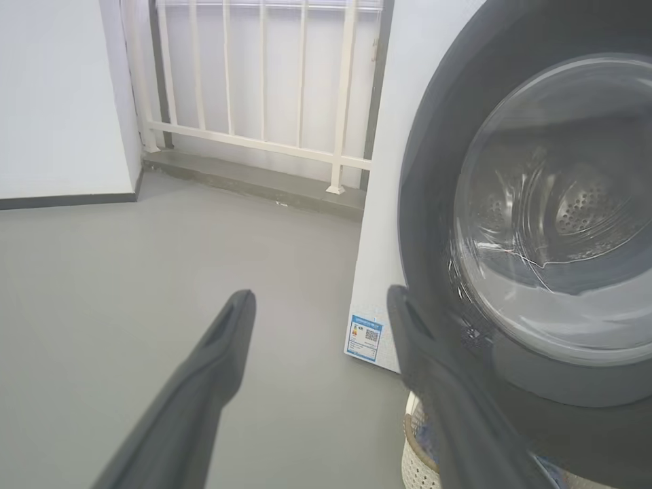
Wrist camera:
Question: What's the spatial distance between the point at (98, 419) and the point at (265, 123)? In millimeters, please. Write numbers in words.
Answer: One thousand two hundred sixteen millimetres

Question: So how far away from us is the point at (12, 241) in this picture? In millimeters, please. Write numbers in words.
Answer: One thousand one hundred eight millimetres

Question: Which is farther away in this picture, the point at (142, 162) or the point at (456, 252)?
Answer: The point at (142, 162)

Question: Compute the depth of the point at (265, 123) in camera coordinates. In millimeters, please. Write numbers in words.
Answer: One thousand four hundred sixty-three millimetres

